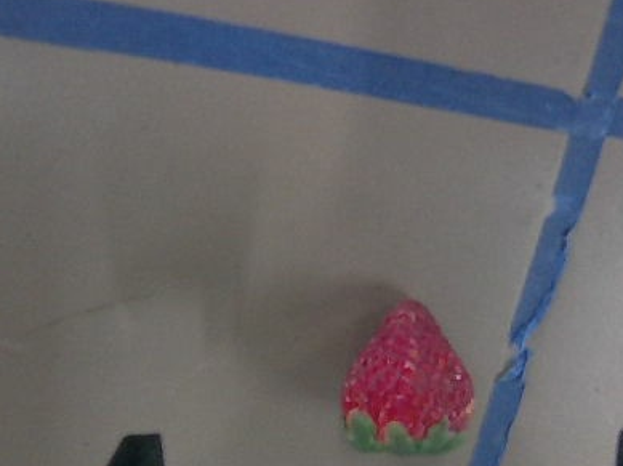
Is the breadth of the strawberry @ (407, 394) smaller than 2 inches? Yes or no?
yes
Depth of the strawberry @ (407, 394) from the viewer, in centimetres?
16.7
